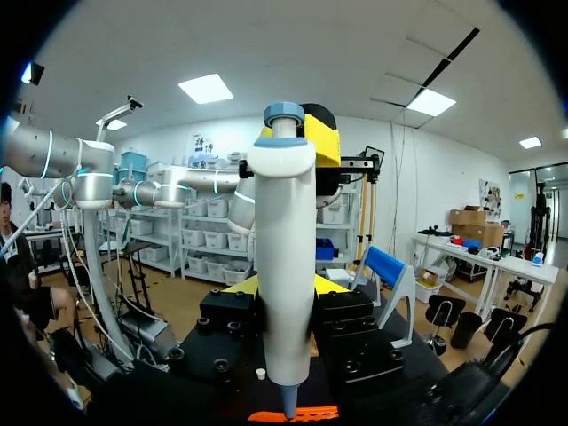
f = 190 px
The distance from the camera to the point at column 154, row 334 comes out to 74 cm.
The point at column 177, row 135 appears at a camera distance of 290 cm.
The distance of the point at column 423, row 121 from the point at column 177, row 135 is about 437 cm.
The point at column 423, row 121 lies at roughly 226 cm from the camera.
